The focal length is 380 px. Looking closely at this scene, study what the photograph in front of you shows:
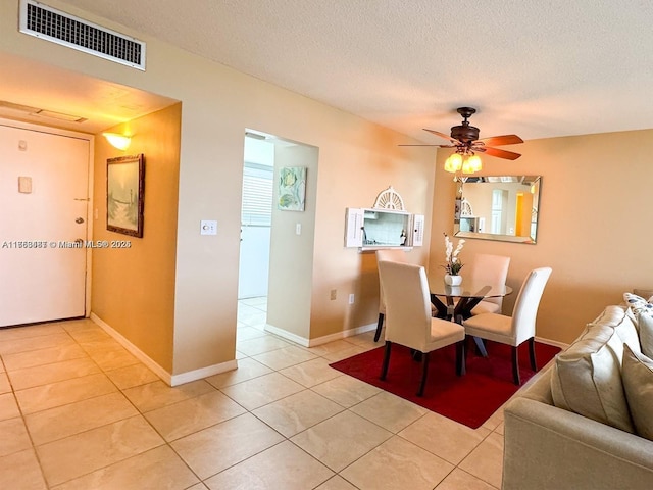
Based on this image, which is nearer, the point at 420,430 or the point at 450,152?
the point at 420,430

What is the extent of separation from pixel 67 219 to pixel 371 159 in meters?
3.35

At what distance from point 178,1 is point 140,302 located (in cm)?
232

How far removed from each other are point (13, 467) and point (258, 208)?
441 cm

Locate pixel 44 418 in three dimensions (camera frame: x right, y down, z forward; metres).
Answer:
(-1.71, 1.05, 2.29)

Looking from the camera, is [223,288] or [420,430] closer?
[420,430]

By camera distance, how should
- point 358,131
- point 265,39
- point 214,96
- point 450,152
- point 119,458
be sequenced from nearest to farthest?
point 119,458, point 265,39, point 214,96, point 358,131, point 450,152

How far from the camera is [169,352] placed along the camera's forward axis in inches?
112

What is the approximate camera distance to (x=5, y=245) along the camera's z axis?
12.2 ft

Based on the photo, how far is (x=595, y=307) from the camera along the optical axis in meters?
4.00

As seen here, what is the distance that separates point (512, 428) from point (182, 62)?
2.83 m

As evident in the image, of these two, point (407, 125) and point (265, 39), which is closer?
point (265, 39)

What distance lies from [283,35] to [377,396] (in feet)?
8.31

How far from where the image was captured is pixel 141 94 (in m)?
2.56

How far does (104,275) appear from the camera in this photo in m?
3.93

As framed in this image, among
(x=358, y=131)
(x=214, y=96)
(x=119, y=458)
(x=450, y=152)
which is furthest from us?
(x=450, y=152)

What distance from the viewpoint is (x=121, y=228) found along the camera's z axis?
3.47m

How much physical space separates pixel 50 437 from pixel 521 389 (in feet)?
10.7

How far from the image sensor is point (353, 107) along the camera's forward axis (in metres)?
3.67

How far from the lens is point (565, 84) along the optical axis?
274 cm

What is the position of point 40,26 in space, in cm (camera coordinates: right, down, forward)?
(-154, -118, 204)

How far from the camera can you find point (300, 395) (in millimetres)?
2748

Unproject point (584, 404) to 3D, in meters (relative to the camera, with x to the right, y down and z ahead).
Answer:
(0.88, 0.55, 1.30)
